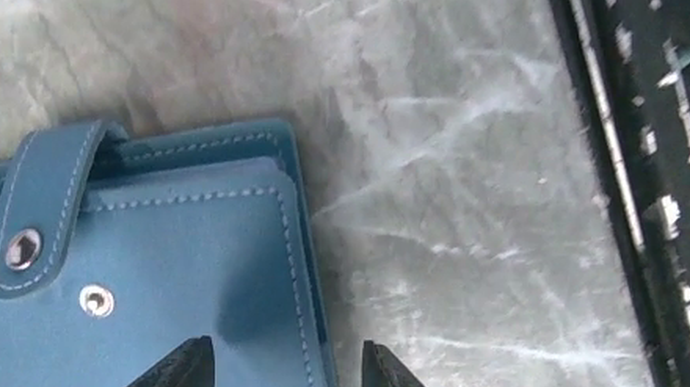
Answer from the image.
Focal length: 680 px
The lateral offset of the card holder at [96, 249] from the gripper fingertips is four centimetres to the left.
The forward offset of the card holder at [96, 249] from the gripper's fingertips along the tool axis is two centimetres.
